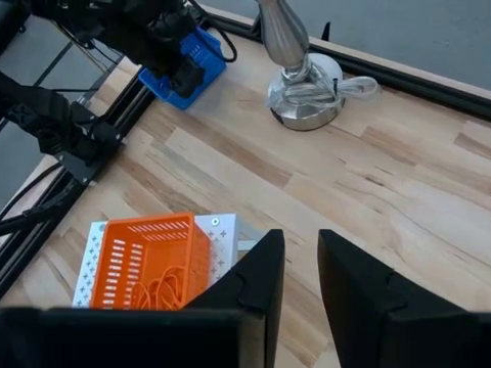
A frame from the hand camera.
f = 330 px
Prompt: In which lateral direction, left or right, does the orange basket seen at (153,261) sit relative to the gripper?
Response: left

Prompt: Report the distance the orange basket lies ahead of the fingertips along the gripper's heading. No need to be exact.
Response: 237 mm

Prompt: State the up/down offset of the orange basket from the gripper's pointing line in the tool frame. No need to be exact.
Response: 164 mm down

